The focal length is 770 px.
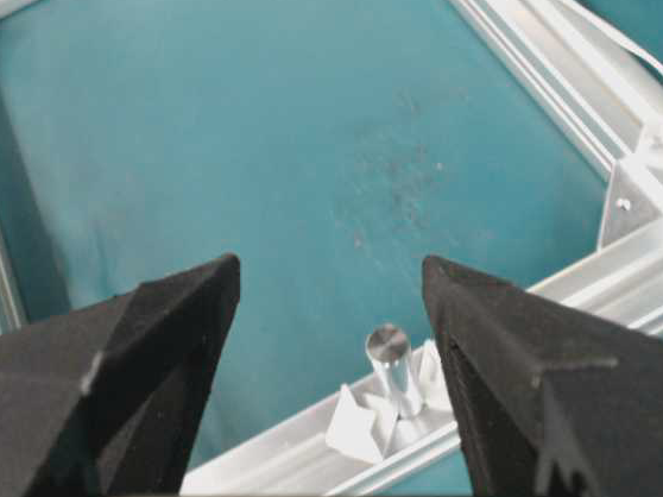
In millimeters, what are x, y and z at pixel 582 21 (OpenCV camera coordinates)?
(104, -93, 319)

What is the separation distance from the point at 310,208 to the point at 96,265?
96mm

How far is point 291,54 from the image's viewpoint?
374 mm

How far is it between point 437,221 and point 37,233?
180 millimetres

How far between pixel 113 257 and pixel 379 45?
158 millimetres

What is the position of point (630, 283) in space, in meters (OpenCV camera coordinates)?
(0.100, 0.012, 0.259)

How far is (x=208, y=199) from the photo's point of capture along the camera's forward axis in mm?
342

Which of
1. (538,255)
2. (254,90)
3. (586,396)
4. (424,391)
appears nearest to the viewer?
(586,396)

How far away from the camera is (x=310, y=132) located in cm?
34.9

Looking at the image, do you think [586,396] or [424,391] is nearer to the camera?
[586,396]

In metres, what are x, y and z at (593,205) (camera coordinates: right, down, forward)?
(0.103, -0.017, 0.305)

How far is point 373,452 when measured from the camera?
0.789ft

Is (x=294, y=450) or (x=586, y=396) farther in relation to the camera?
(x=294, y=450)

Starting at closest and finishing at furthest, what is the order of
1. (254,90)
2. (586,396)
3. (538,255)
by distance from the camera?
1. (586,396)
2. (538,255)
3. (254,90)

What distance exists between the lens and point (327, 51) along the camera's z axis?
0.371 metres

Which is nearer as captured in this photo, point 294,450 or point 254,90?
point 294,450

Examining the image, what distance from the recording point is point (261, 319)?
1.014 ft

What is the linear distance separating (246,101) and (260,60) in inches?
1.03

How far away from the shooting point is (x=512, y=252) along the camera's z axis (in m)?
0.303

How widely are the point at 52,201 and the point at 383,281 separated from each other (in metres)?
0.161

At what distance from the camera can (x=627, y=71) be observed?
0.302 m

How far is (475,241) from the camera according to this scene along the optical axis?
307mm

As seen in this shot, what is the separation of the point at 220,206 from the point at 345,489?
0.472 ft
